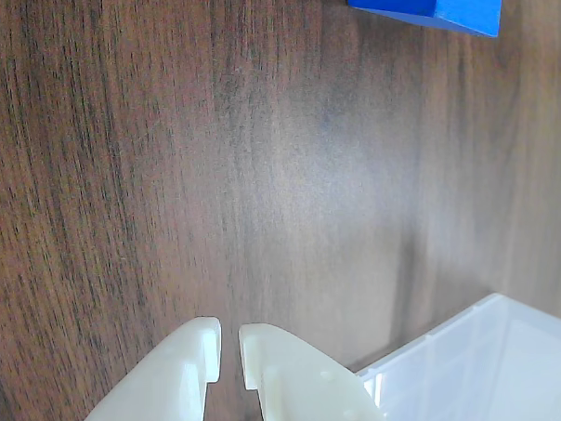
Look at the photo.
* **the point at <46, 408> ↔ the bin at <492, 363> distance:** 24.9 centimeters
* **viewer distance to the bin at <492, 363>:** 30.3 centimeters
* **the point at <510, 22> depth:** 25.8 centimeters
* **camera depth of the point at <128, 270>:** 17.3 centimeters
* **distance between the point at <18, 151> and the point at <100, 97>:** 2.9 centimeters
* **the point at <86, 193> range from camera:** 15.8 centimeters
* **nearer of the point at <426, 353> and the point at <100, 97>:** The point at <100, 97>
* **camera depth of the point at <18, 151>:** 14.3 centimeters
